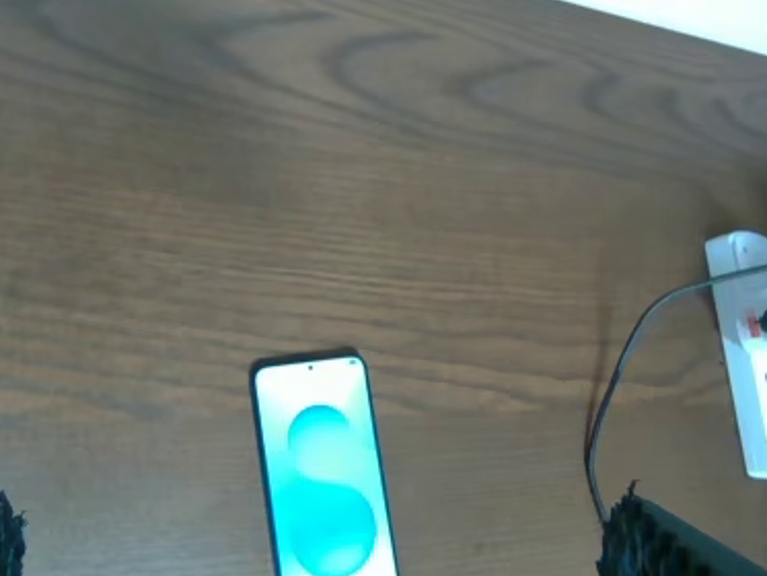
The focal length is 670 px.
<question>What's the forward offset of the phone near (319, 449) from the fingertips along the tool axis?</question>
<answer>25.0 cm</answer>
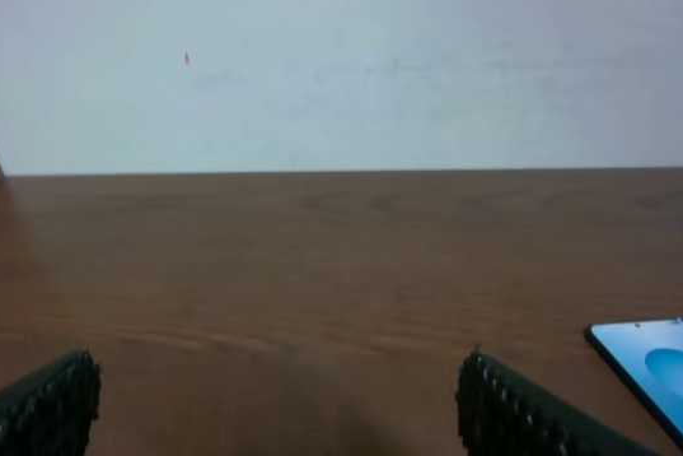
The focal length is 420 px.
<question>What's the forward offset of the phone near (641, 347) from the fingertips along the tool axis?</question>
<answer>15.4 cm</answer>
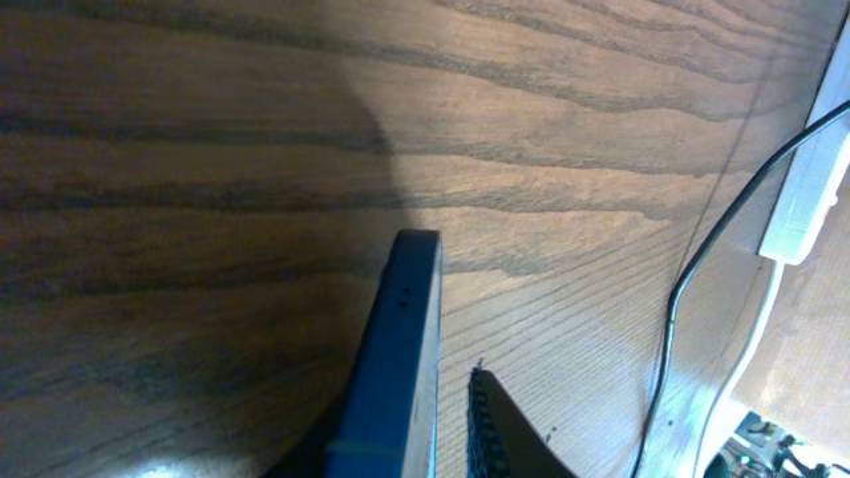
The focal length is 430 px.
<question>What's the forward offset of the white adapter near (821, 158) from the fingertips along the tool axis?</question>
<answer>22.6 cm</answer>
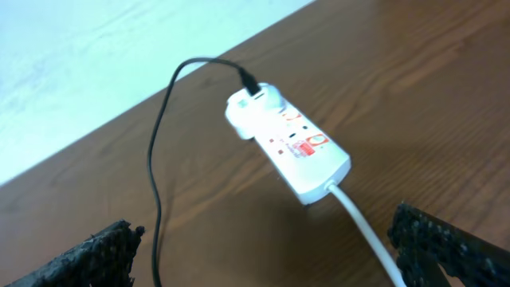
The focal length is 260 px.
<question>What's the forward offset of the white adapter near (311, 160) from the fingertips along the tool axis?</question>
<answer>15.7 cm</answer>
